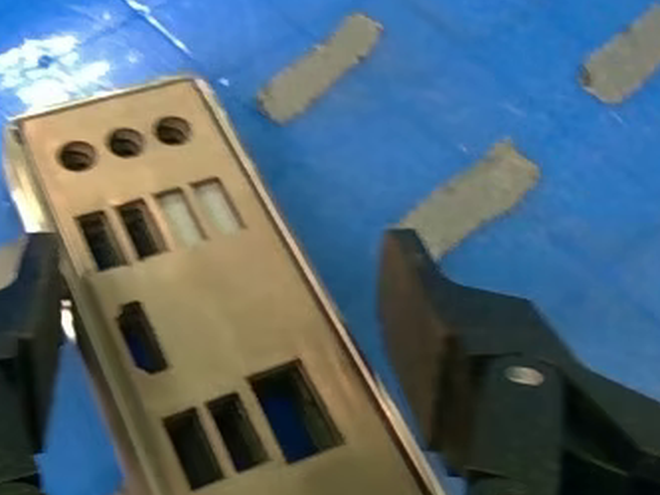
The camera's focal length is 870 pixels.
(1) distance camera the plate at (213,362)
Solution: The range from the camera to the plate at (213,362) is 15.2 cm.
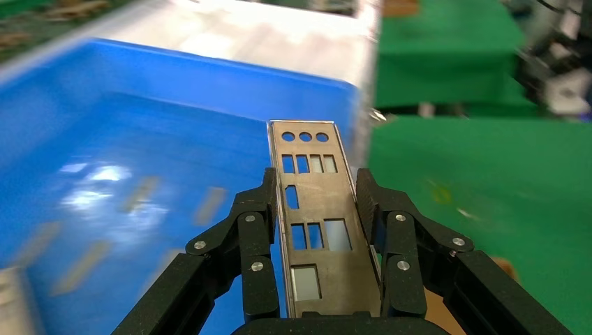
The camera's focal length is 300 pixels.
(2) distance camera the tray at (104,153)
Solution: The range from the camera to the tray at (104,153) is 31.6 cm.
